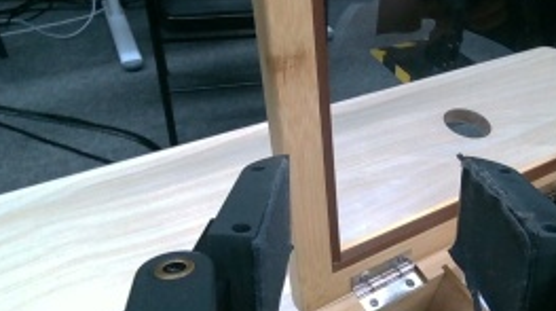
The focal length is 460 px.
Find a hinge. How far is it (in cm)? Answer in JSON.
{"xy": [392, 280], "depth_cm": 23.6}
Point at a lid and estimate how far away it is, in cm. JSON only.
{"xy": [373, 144], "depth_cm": 21.3}
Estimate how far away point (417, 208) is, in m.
0.245
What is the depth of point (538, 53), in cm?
25.7
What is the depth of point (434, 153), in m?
0.239
